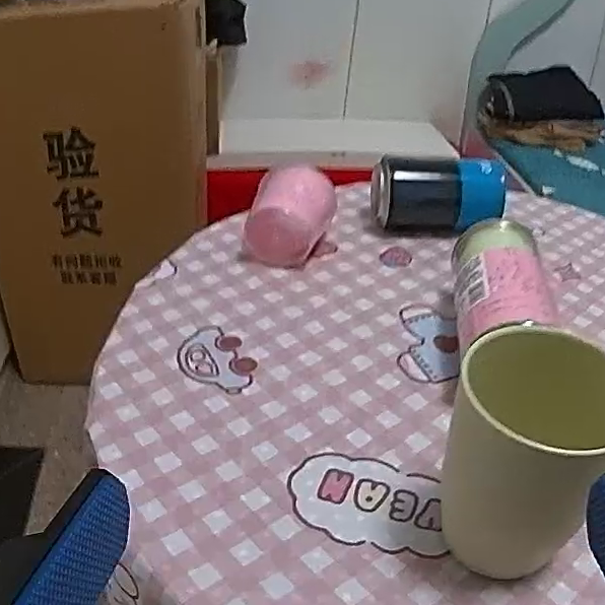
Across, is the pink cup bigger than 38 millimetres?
yes

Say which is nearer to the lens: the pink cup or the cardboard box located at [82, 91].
the pink cup

